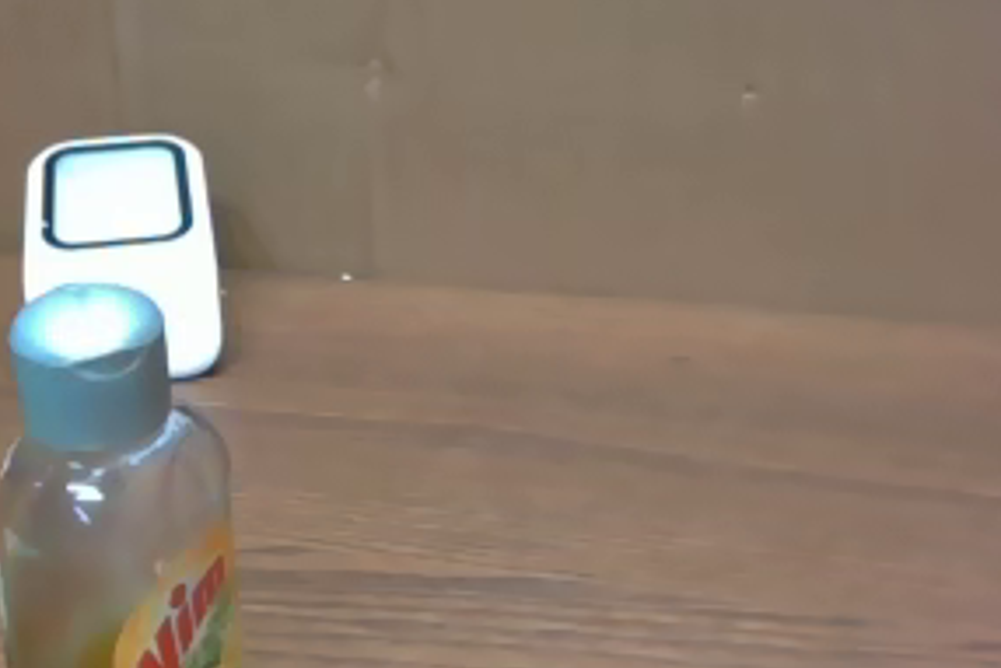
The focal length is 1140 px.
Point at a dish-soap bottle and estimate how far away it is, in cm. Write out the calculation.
Pixel: (117, 561)
Opposite edges: (4, 632), (234, 609)
Size in the image = sqrt((234 - 4)**2 + (632 - 609)**2) = 231 px
True size ~ 5.0 cm
Depth = focal length * true size / size in the image = 1140 * 5.0 / 231 = 24.7 cm
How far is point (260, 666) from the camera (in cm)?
36.9
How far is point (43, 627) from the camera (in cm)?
24.0
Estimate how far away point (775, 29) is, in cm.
54.7
